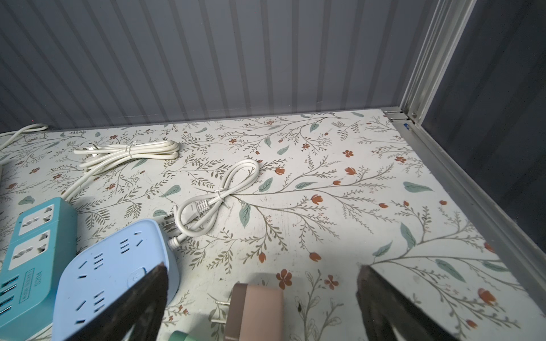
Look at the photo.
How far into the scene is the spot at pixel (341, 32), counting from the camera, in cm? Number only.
36.4
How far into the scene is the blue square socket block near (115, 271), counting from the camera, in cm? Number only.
18.8
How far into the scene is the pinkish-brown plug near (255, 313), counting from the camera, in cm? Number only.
15.3
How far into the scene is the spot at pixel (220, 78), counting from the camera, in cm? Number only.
43.7
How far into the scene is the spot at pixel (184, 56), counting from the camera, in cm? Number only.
41.4
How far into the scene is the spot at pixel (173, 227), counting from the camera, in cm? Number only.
25.3
